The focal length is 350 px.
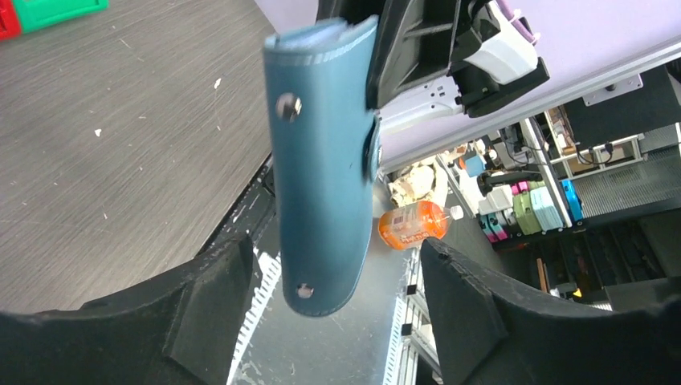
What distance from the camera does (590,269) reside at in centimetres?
436.6

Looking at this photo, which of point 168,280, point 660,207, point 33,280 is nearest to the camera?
point 168,280

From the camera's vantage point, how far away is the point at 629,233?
427.9 centimetres

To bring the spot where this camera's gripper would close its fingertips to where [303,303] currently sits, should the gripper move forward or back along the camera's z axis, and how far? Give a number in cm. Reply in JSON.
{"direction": "back", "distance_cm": 3.1}

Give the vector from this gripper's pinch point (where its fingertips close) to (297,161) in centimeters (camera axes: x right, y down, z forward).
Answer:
(-0.9, -2.7, -5.3)

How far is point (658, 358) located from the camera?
0.130 ft

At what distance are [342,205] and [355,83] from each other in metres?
0.04

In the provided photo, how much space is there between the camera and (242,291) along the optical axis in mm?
130

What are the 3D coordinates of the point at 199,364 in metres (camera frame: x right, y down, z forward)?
(-0.036, 0.044, 0.089)

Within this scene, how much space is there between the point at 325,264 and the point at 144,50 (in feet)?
1.78

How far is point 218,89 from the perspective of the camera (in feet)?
1.99

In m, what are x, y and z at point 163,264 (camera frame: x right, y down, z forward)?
(-0.223, 0.088, 0.435)

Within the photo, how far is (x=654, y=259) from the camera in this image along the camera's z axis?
159.00 inches

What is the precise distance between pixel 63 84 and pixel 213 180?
0.701 ft

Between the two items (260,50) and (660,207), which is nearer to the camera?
(260,50)

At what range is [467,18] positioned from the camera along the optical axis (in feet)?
0.89

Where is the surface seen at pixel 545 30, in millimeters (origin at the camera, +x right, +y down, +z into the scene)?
(418, -335, 698)

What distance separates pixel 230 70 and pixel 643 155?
18.165 feet

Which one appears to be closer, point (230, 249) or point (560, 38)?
point (230, 249)

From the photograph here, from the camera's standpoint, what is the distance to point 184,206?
1.584 ft

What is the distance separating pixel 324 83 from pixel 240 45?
2.262 ft

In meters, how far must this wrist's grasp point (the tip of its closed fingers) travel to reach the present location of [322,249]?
0.04

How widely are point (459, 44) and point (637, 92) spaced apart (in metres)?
0.81

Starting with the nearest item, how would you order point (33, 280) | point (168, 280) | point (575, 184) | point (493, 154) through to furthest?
point (168, 280) < point (33, 280) < point (493, 154) < point (575, 184)

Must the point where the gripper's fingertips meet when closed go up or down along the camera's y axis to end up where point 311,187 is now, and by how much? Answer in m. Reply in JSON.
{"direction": "up", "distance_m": 0.020}

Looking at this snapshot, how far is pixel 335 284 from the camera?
0.12m

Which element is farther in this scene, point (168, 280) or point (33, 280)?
point (33, 280)
